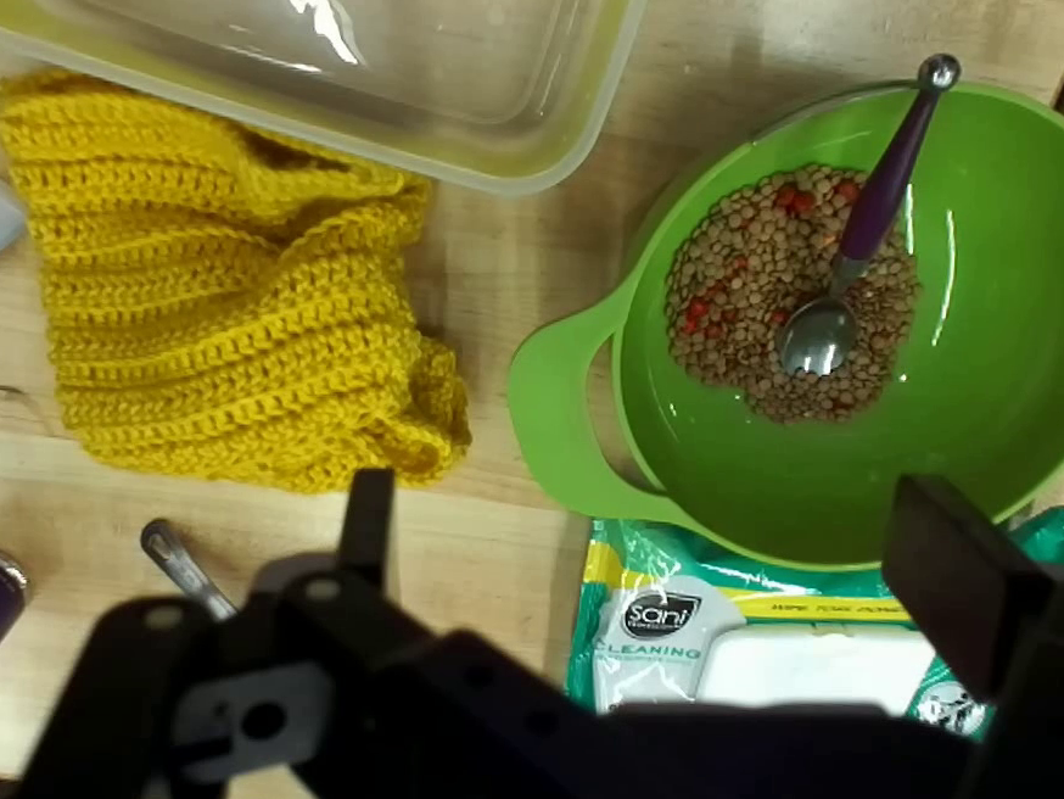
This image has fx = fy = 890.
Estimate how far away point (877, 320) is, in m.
0.390
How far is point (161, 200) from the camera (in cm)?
37.1
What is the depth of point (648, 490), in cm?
35.0
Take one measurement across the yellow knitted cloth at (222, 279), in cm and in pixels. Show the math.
Actual span ≈ 15.4 cm
Endpoints: (47, 311), (402, 248)
Span in the image = √((402 - 47)² + (311 - 248)²) = 361 px
